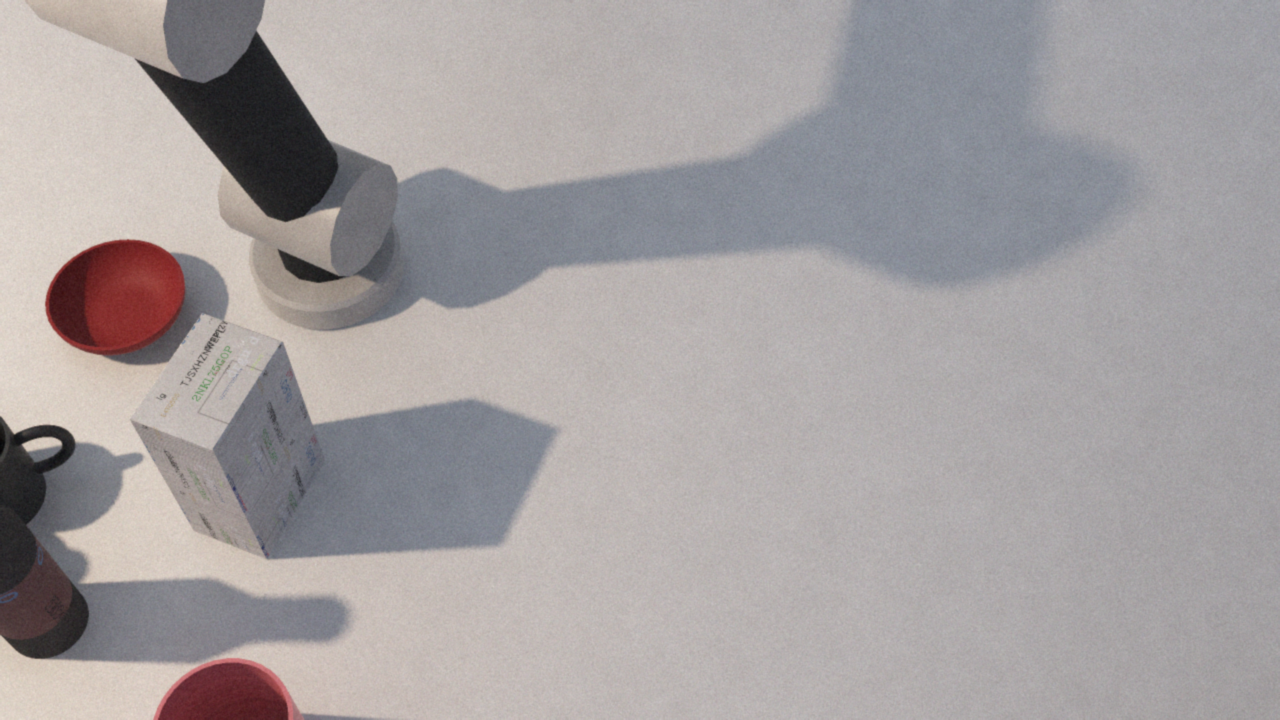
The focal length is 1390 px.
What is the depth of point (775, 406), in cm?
116.6
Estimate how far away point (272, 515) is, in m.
1.063
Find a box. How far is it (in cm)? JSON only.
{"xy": [231, 434], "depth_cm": 95.0}
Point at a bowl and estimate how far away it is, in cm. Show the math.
Location: (116, 297)
Edges: (47, 314), (184, 280)
Apparent span = sqrt((184 - 47)^2 + (314 - 280)^2) = 141 px
Physical span: about 11.4 cm
Distance from the camera = focal length * physical span / apparent span = 1390 * 11.4 / 141 = 112.4 cm
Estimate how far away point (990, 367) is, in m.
1.192
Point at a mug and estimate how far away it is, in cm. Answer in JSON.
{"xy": [25, 471], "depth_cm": 106.8}
